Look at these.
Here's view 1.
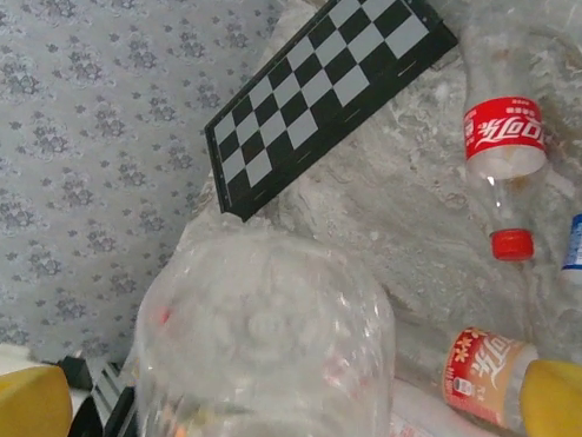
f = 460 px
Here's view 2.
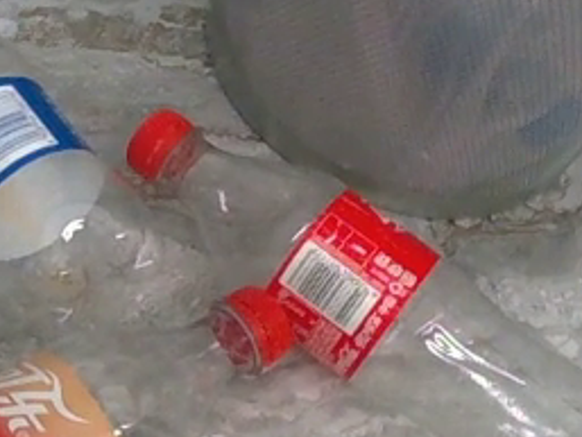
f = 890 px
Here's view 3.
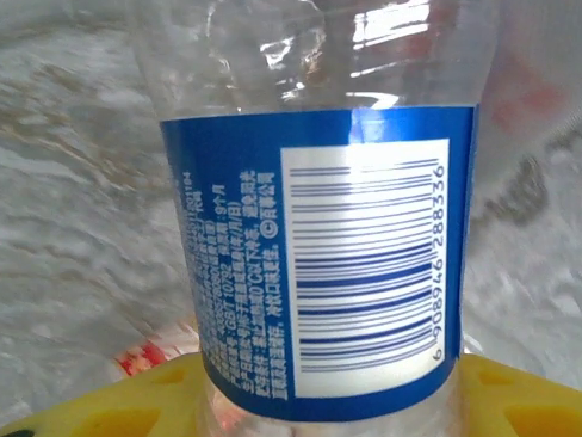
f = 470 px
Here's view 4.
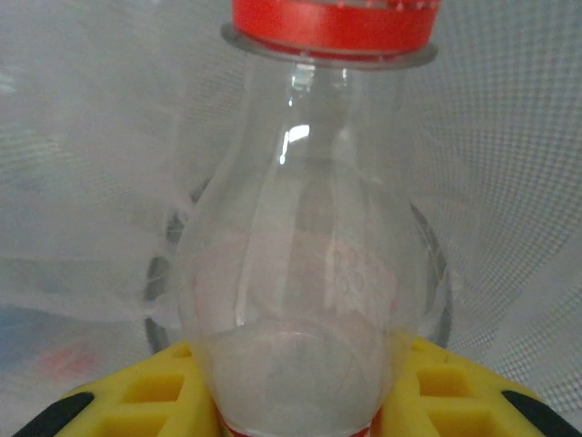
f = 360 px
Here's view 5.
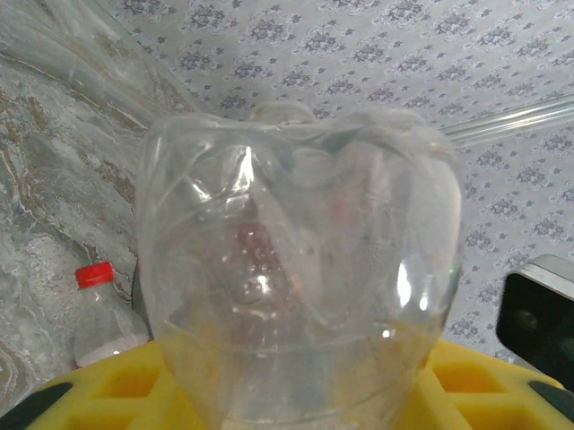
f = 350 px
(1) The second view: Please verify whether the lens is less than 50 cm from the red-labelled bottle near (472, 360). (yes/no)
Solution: Yes
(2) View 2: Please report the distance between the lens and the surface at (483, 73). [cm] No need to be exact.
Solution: 34
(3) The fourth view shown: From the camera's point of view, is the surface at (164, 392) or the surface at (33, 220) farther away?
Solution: surface at (33, 220)
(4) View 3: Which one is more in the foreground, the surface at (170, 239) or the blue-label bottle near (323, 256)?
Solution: blue-label bottle near (323, 256)
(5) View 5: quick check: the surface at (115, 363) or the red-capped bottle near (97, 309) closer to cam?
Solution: surface at (115, 363)
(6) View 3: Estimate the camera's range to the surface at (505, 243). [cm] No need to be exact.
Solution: 42
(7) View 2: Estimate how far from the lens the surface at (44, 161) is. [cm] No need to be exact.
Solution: 32
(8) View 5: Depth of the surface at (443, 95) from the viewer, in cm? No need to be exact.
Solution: 69
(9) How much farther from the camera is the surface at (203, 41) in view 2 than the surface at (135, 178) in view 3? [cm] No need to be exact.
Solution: 13
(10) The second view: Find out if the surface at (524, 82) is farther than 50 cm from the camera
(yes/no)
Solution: No
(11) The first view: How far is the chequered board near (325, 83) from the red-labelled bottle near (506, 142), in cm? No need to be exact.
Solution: 26
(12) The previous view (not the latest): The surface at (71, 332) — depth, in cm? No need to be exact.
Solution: 26
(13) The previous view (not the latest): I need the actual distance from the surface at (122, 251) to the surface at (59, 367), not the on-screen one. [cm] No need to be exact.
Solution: 10
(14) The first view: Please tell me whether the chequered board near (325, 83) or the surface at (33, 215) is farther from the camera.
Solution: surface at (33, 215)
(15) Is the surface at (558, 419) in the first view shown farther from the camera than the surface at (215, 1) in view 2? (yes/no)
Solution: No
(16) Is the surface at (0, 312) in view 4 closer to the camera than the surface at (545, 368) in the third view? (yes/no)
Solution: Yes
